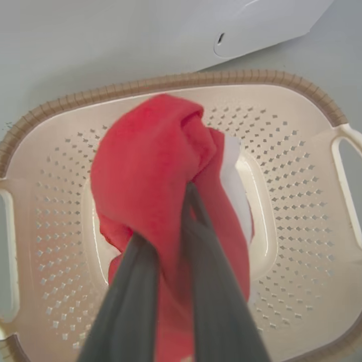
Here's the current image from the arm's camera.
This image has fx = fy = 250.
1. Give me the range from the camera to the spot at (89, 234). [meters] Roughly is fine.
Its depth is about 0.30 m.
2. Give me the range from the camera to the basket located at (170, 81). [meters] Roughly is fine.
Its depth is about 0.21 m.
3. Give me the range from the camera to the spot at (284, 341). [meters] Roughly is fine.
Its depth is about 0.20 m.
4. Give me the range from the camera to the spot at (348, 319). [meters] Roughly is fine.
Its depth is about 0.20 m.
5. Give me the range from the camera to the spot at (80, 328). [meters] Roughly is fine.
Its depth is about 0.22 m.
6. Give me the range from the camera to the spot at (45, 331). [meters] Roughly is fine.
Its depth is about 0.19 m.
